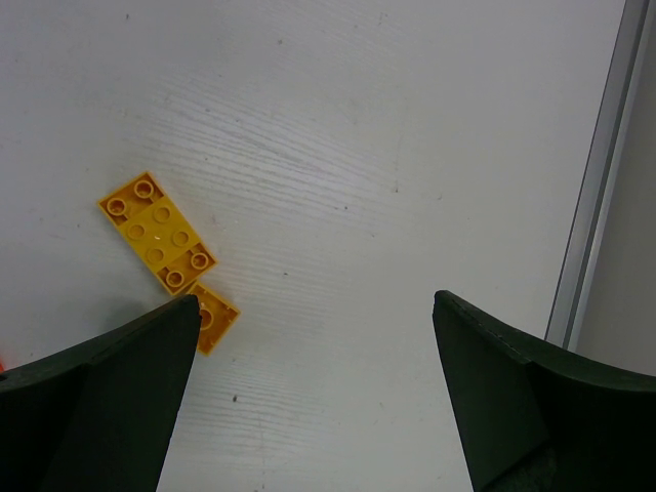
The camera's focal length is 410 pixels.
What is the depth value of the white table @ column 359, row 123? Answer absent if you can't see it.
=> Approx. 27.6 cm
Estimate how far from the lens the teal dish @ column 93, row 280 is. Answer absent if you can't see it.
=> absent
Does the gap between the lens and the surface at column 541, row 215 exceed 20 cm? Answer yes or no.
=> Yes
